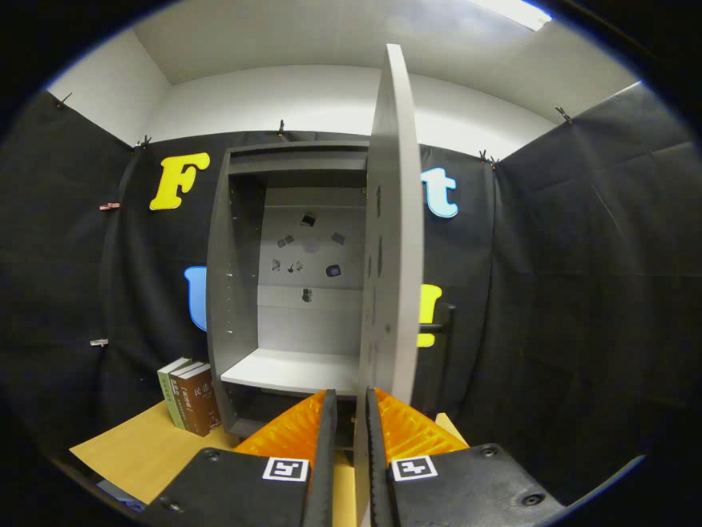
Give me the depth of the spot at <480, 245>. Answer in a sentence. -> It's roughly 117.3 centimetres from the lens.
Between the spot at <179, 241> and the spot at <498, 196>, how much farther out is the latter? Answer in a sentence. -> The gap is 37.6 centimetres.
Give me the range from the camera to the spot at <449, 253>. Tell me briefly. -> Looks like 115.9 centimetres.
the spot at <179, 439> vs the spot at <431, 110>, which is further away
Answer in a sentence. -> The more distant is the spot at <431, 110>.
Please tell me the depth of the spot at <290, 344> as seen from the camera. Tell me briefly. -> 79.0 centimetres.
